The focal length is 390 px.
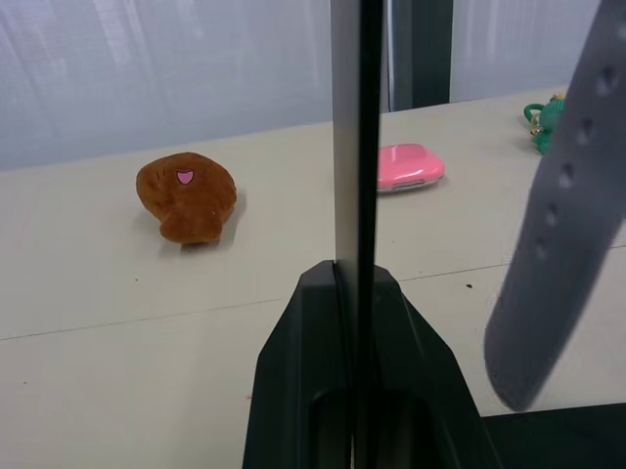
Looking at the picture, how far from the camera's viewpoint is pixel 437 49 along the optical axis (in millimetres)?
655

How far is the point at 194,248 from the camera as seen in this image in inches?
12.01

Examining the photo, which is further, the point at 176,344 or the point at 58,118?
the point at 58,118

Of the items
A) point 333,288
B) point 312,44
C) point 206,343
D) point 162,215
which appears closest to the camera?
point 333,288

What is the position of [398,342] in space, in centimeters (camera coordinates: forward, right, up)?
(6.6, 1.5, -1.9)

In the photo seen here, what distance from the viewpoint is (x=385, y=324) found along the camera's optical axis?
0.069m

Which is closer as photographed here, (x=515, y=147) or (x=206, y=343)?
(x=206, y=343)

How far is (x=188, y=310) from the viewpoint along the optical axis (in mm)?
242

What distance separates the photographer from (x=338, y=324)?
0.225 feet

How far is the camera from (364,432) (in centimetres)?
6.5

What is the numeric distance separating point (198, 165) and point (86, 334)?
6.23 inches

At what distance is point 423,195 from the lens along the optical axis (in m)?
0.321

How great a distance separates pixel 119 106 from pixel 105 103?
0.023m

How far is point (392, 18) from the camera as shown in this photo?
2.270ft

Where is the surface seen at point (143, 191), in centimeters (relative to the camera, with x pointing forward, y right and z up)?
(31.9, -14.1, 3.5)

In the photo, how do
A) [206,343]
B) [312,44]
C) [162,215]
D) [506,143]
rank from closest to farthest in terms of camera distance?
[206,343], [162,215], [506,143], [312,44]

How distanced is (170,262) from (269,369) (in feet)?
0.826

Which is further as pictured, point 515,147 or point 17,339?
point 515,147

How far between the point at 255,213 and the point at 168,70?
415 millimetres

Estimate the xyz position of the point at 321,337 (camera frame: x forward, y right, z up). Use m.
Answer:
(0.066, 0.002, -0.018)

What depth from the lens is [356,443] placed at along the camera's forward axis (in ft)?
0.218

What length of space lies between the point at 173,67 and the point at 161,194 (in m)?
0.404

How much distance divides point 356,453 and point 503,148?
0.387 meters
